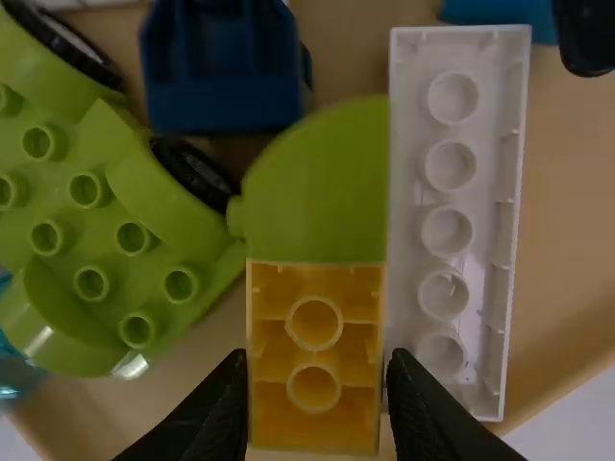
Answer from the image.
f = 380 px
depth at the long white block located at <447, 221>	9 cm
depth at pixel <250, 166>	11 cm
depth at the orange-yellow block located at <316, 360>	8 cm
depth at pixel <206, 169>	9 cm
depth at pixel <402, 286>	10 cm
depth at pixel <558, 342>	11 cm
